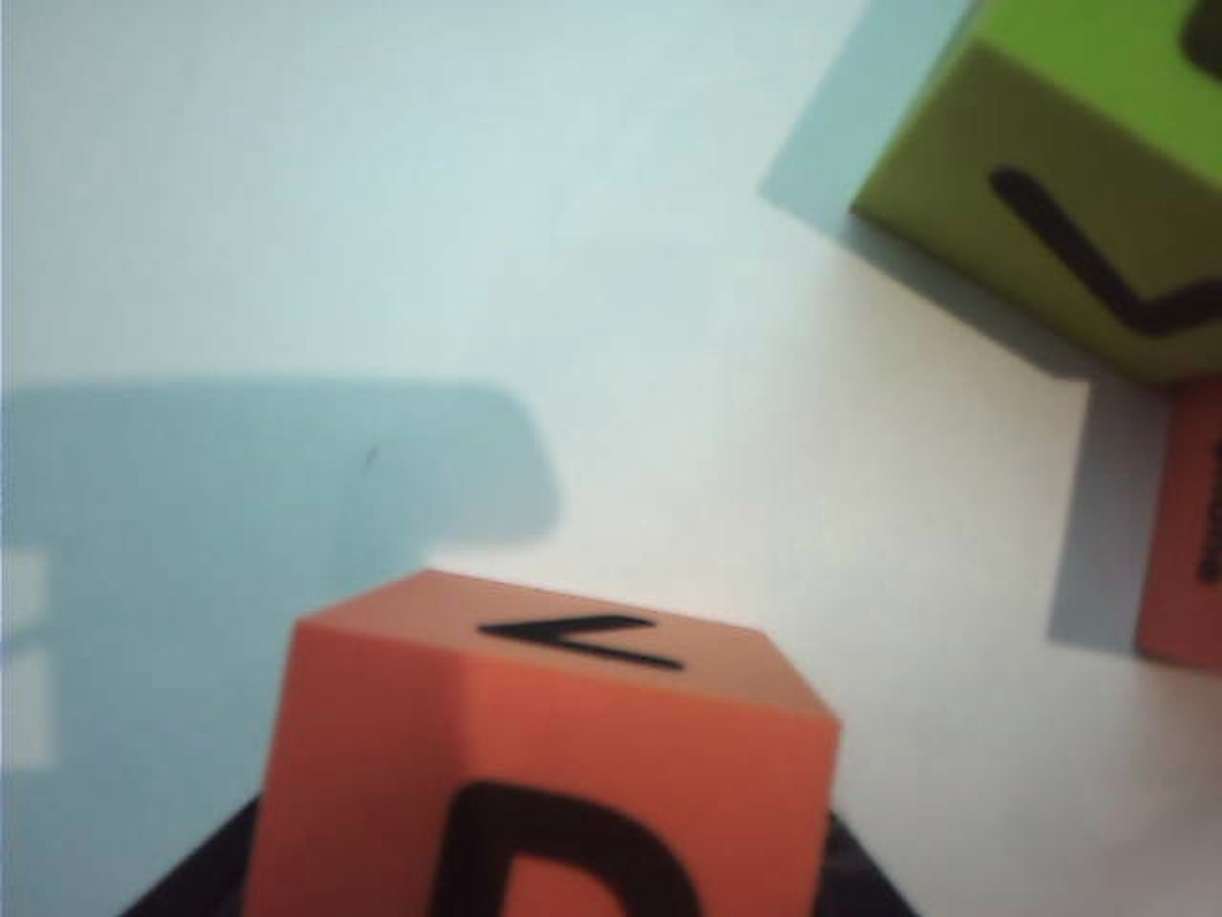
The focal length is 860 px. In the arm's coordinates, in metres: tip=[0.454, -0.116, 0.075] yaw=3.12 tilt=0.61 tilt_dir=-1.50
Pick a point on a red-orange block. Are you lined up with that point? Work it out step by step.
Red-orange block: at (1180, 612)
Going straight down, the gripper lands at: (542, 808)
Gap right in the image ≈ 0.082 m
Gap up in the image ≈ 0.021 m
Image right, in the arm's axes = (cos(yaw), sin(yaw)) = (cos(3.12), sin(3.12)) = (-1.000, 0.022)
Image up, in the arm's axes = (-sin(yaw), cos(yaw)) = (-0.022, -1.000)
Move = gap right * image right + gap up * image up = 0.082 * (-1.000, 0.022) + 0.021 * (-0.022, -1.000) = (-0.082, -0.019) m
Goal = tip + move = (0.454, -0.116) + (-0.082, -0.019) = (0.372, -0.135) m
Length of the move = sqrt((-0.082)^2 + (-0.019)^2) = 0.084 m
Lined up (within 0.02 m)? 0.084 >= 0.02, so no
